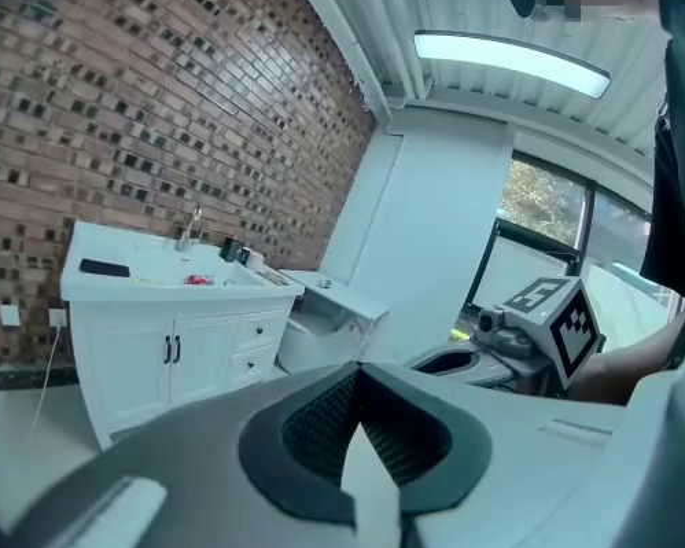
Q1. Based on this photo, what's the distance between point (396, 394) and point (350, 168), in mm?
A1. Approximately 2147 mm.

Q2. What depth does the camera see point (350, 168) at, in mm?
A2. Approximately 1916 mm.

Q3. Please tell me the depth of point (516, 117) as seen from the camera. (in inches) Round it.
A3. Approximately 48 in.

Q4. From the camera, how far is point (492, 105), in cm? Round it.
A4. Approximately 130 cm.

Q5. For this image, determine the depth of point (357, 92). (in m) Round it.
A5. Approximately 1.48 m.

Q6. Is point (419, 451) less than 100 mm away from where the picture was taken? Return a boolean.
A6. True

